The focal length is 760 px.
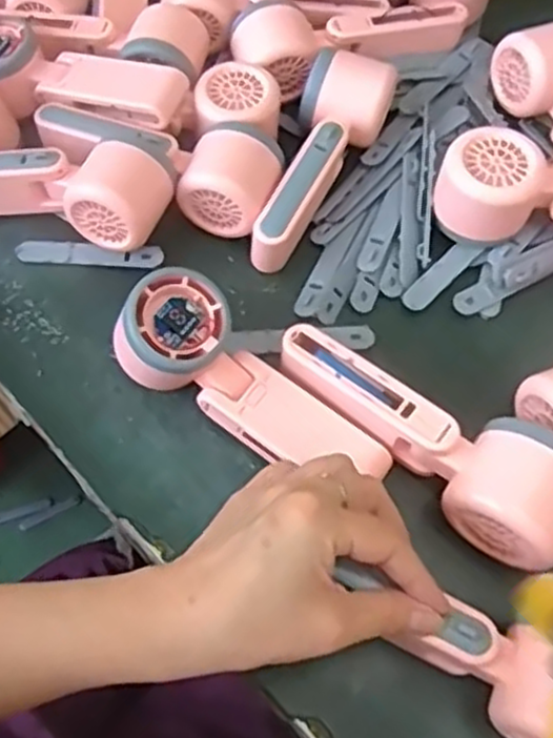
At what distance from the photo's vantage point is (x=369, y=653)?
1.339 ft

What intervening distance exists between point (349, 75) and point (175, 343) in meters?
0.223

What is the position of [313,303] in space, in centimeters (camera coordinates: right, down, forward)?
(2.1, -4.3, 47.8)

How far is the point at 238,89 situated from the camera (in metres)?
0.489

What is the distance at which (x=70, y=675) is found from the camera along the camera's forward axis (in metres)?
0.335

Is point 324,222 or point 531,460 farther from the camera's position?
point 324,222

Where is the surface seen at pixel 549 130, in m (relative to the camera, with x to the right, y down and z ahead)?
(0.190, -0.171, 0.554)

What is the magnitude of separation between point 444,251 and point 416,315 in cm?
4.6

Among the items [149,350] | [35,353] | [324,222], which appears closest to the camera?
[149,350]

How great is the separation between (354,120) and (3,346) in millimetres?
269

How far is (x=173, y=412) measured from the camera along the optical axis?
444 mm

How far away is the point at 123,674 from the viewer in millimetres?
333

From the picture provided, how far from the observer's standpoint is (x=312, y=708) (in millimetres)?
394

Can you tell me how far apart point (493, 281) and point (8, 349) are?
30.1 cm

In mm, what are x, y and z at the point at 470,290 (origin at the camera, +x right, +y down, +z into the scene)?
(117, -51, 489)

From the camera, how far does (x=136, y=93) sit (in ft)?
1.558

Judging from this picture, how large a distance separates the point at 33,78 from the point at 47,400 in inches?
8.83

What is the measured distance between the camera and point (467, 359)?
481 mm

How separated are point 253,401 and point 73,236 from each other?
17.3 cm

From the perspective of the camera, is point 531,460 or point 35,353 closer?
point 531,460

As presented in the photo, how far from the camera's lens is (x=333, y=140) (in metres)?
0.482

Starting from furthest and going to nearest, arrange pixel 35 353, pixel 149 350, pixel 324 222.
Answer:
pixel 324 222 → pixel 35 353 → pixel 149 350

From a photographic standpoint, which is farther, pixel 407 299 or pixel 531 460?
pixel 407 299
